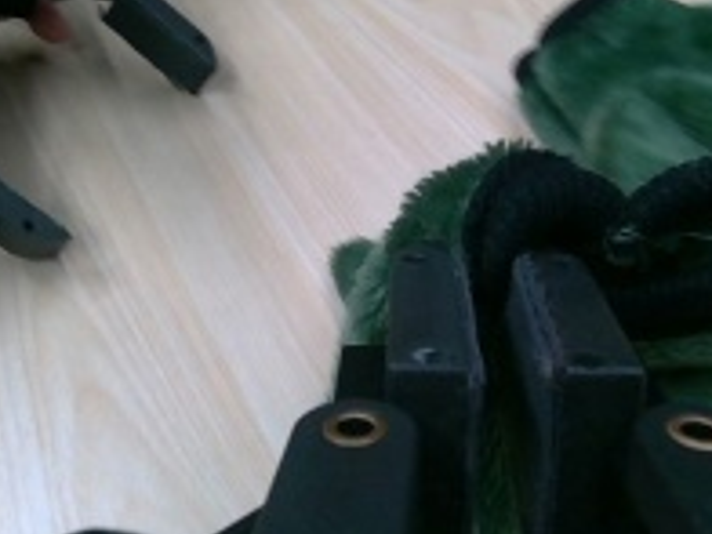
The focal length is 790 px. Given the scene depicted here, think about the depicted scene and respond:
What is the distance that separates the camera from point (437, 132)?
10.42 inches

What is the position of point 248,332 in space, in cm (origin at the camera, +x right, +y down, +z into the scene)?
(-3.0, 1.8, 22.7)

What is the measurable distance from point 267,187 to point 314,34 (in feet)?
0.258

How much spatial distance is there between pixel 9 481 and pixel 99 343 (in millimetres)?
43

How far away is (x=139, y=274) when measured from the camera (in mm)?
245

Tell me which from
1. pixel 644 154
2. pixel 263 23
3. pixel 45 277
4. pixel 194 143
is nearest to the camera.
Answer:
pixel 644 154

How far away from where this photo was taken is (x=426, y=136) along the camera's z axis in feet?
0.868

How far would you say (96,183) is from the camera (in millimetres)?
270

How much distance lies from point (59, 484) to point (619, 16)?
0.665ft

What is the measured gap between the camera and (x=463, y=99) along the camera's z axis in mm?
272

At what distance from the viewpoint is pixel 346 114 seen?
275 millimetres

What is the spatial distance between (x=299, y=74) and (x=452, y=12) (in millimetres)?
65

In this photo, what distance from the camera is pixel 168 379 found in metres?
0.222

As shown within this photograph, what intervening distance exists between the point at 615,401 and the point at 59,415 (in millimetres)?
184

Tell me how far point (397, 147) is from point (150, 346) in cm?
10.2

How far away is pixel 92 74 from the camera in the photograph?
0.306m

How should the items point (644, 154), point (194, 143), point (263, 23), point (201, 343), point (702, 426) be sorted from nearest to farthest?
point (702, 426) → point (644, 154) → point (201, 343) → point (194, 143) → point (263, 23)

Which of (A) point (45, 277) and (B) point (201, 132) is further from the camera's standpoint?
(B) point (201, 132)

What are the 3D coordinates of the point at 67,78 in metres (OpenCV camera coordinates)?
(-0.110, -0.073, 0.306)

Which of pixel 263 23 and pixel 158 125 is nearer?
pixel 158 125

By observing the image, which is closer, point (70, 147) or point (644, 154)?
point (644, 154)

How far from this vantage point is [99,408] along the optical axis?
0.219 m

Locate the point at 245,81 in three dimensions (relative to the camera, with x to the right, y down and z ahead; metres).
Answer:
(-0.040, -0.069, 0.293)
